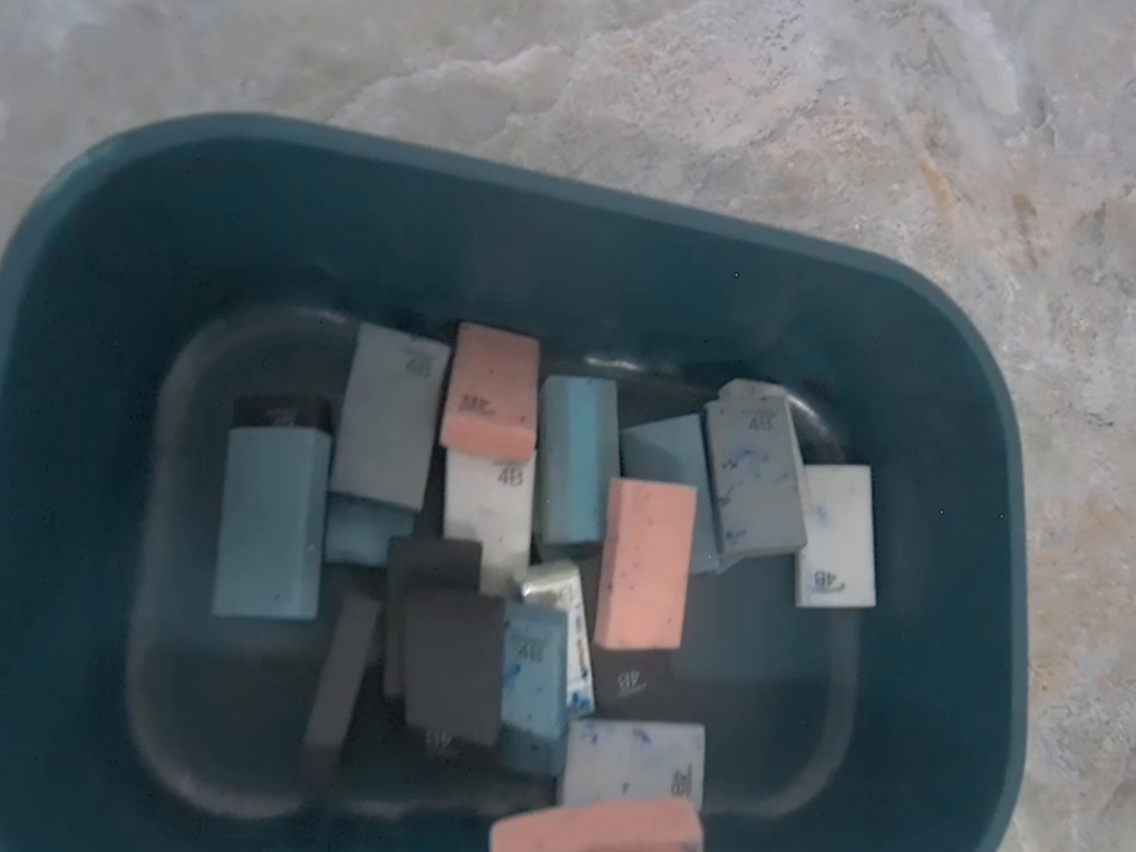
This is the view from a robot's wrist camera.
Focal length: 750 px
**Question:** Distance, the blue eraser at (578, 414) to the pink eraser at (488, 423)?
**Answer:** 1.1 inches.

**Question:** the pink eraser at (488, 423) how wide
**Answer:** 0.9 inches.

